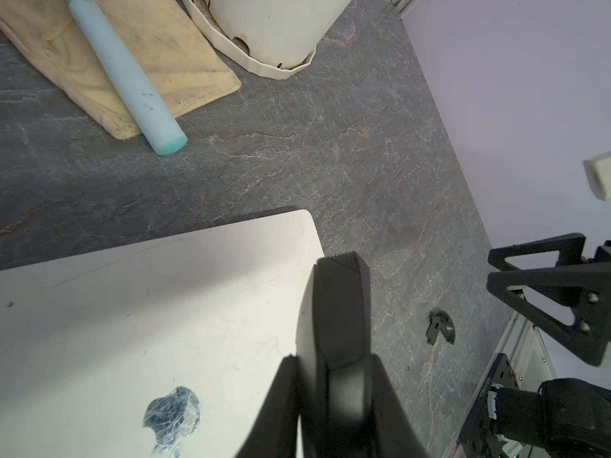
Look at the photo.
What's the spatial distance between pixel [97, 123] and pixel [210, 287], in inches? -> 5.5 inches
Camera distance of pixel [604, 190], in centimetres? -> 15.7 centimetres
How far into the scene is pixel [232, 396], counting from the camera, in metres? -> 0.187 metres
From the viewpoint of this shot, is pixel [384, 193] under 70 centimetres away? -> yes
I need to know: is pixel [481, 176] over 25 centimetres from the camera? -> yes
